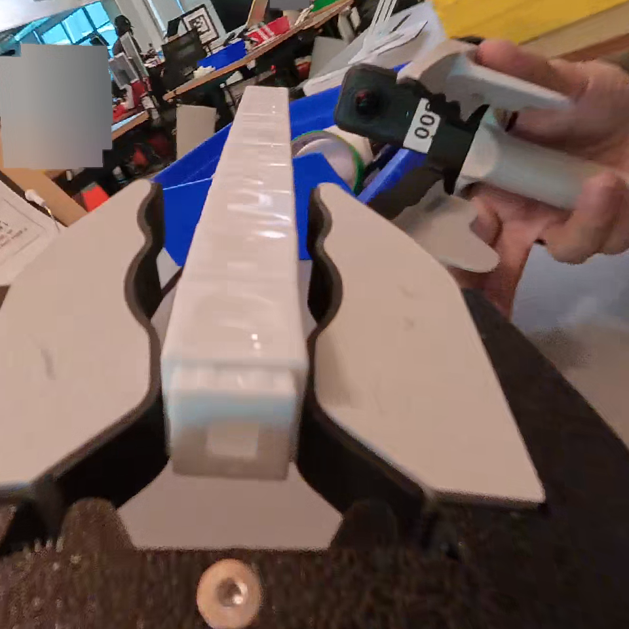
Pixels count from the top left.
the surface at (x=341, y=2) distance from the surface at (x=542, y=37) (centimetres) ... 413.9
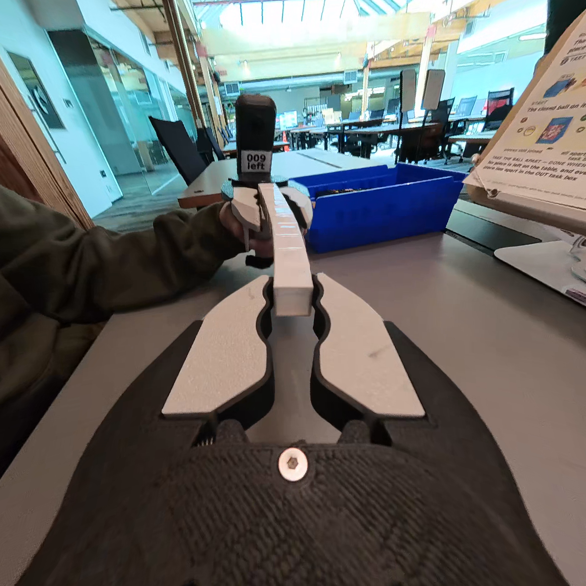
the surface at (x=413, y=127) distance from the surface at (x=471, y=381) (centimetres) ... 347.9
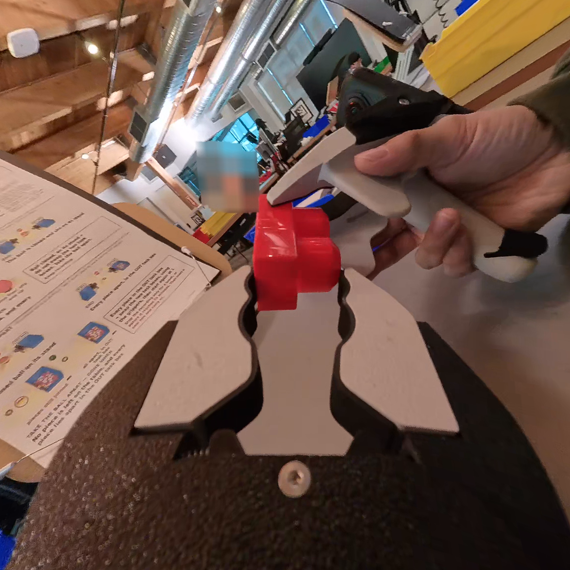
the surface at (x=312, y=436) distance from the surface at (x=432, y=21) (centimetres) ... 615.0
